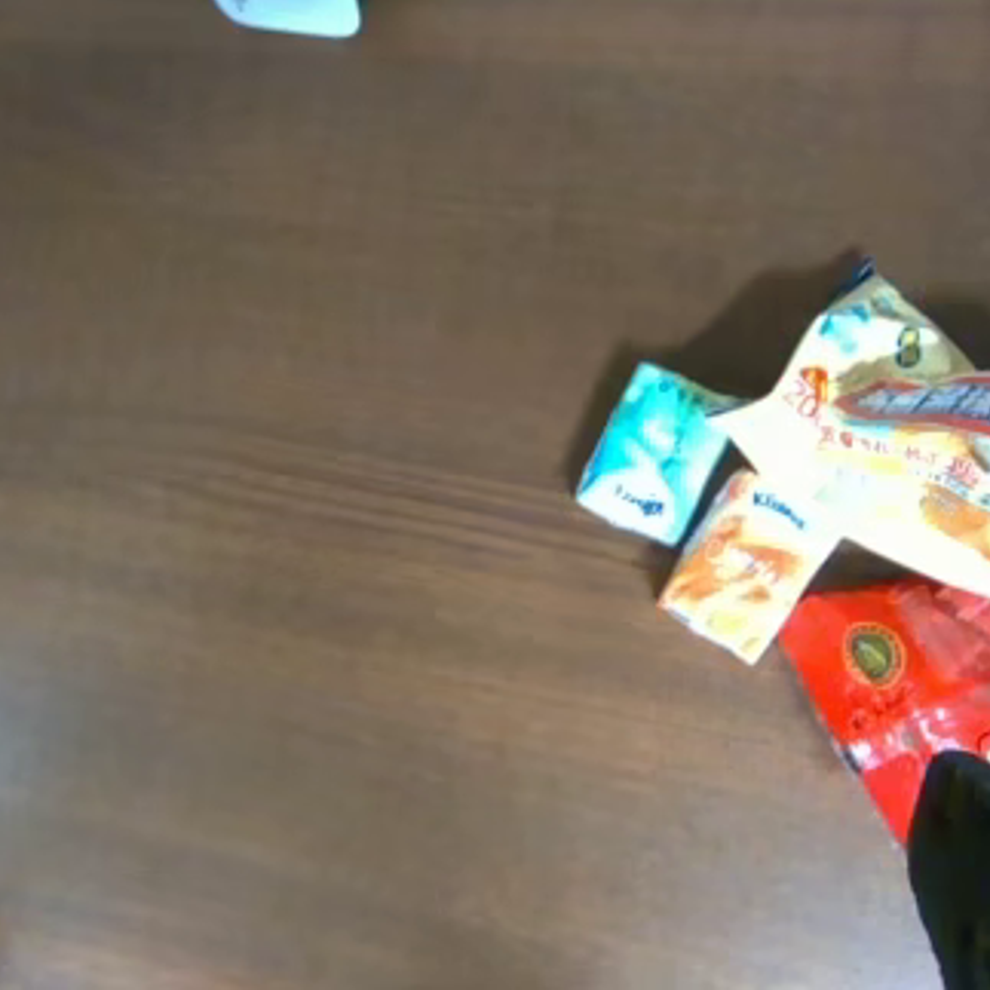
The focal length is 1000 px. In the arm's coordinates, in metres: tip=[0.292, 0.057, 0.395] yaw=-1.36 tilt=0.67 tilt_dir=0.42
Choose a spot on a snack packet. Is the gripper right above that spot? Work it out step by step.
Snack packet: pixel (758, 547)
Where the gripper would land: (563, 692)
Error right in the image: about 0.091 m
Error up in the image: about 0.066 m
Image right, in the arm's axes = (cos(yaw), sin(yaw)) = (cos(-1.36), sin(-1.36)) = (0.209, -0.978)
Image up, in the arm's axes = (-sin(yaw), cos(yaw)) = (0.978, 0.209)
Move = error right * image right + error up * image up = 0.091 * (0.209, -0.978) + 0.066 * (0.978, 0.209) = (0.084, -0.075) m
Target = tip + move = (0.292, 0.057) + (0.084, -0.075) = (0.376, -0.018) m
Length of the move = sqrt(0.084^2 + (-0.075)^2) = 0.113 m
Lined up (within 0.02 m)? 0.113 >= 0.02, so no
